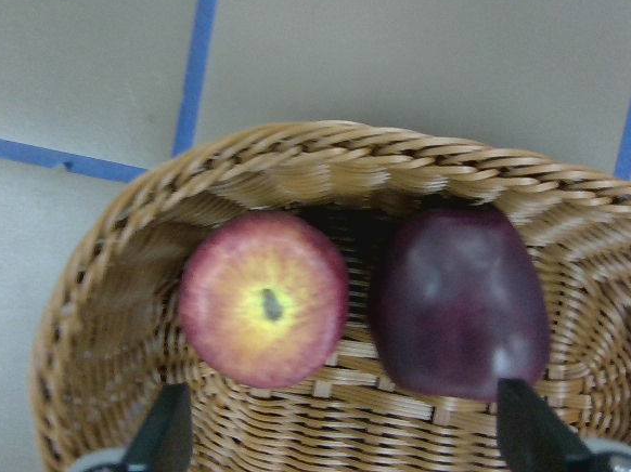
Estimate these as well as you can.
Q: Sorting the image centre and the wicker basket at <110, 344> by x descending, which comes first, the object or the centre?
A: The centre.
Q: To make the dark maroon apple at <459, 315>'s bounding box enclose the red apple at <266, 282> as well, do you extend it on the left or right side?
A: Left.
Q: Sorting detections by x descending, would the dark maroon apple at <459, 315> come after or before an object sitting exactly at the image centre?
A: Before.
